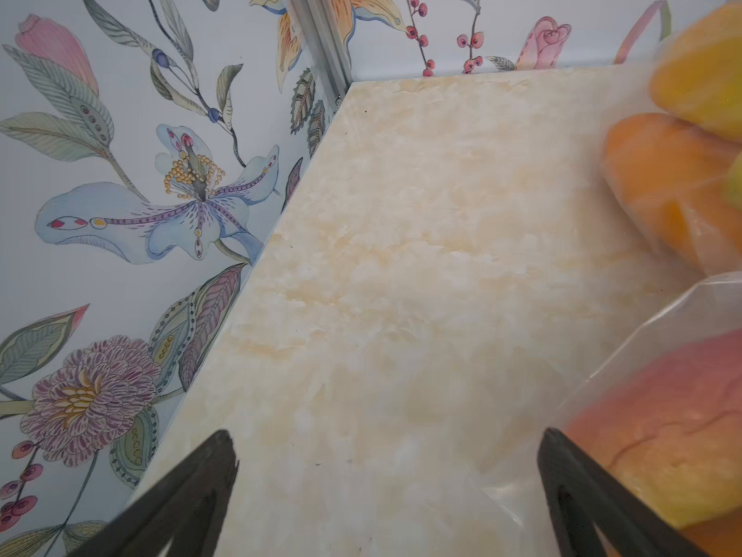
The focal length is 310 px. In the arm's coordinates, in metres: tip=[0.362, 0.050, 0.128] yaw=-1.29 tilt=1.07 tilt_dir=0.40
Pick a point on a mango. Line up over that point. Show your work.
Mango: at (717, 414)
Spot straight below the gripper: (431, 469)
Gap right in the picture ≈ 0.119 m
Gap up in the picture ≈ 0.012 m
Picture right, in the arm's axes = (cos(yaw), sin(yaw)) = (cos(-1.29), sin(-1.29)) = (0.277, -0.961)
Picture up, in the arm's axes = (-sin(yaw), cos(yaw)) = (0.961, 0.277)
Move = gap right · picture right + gap up · picture up = 0.119 · (0.277, -0.961) + 0.012 · (0.961, 0.277) = (0.044, -0.111) m
Target = tip + move = (0.362, 0.050) + (0.044, -0.111) = (0.406, -0.061) m
Length of the move = √(0.044² + (-0.111)²) = 0.119 m
Already lined up (within 0.02 m)? 0.119 ≥ 0.02, so no
